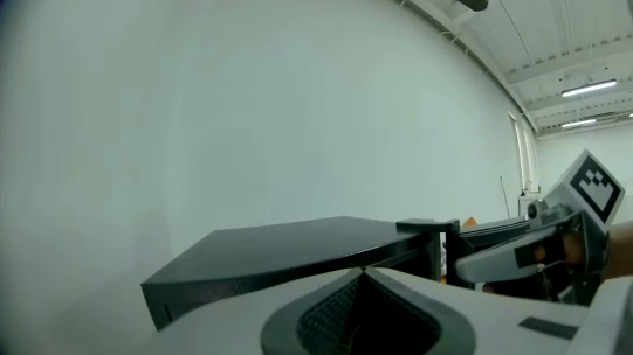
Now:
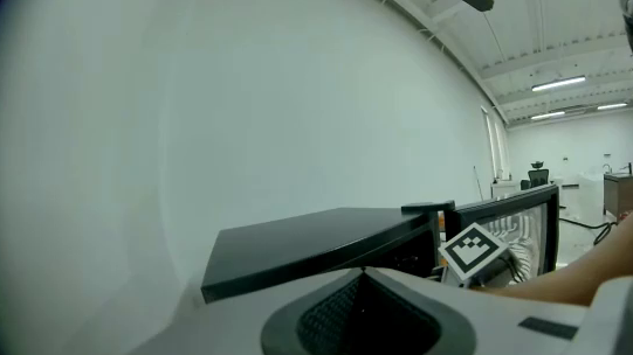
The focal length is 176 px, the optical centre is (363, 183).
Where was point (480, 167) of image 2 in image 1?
[507, 178]
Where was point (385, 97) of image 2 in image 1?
[403, 101]
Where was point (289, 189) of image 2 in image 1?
[294, 194]
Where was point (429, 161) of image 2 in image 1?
[451, 170]
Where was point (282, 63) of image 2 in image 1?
[293, 67]
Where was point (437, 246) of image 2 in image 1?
[435, 269]
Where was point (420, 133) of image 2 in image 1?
[441, 140]
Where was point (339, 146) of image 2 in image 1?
[350, 152]
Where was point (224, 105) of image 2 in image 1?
[233, 109]
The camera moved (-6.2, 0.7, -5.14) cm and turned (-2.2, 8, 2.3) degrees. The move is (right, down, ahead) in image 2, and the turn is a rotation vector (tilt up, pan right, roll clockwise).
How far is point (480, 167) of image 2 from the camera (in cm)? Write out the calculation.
Match in image 1: (507, 178)
Lens distortion: too large to triangulate
Estimated depth ≈ 235.9 cm
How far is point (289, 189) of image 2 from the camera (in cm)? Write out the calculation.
Match in image 1: (294, 194)
Lens distortion: small
Without the rotation = (294, 194) rotated by (2.2, -8, -2.3) degrees = (264, 191)
Disparity in x = 264 - 289 = -25 px
Pixels from centre = 264 - 363 = -99 px
Depth = (focal length · move right - pixels from centre · move ahead) / disparity = (176 · (-6.2) - (-99) · (-5.14)) / (-25) = (-1091.2 - 508.86) / (-25) = -1600.06 / (-25) = 64.0 cm
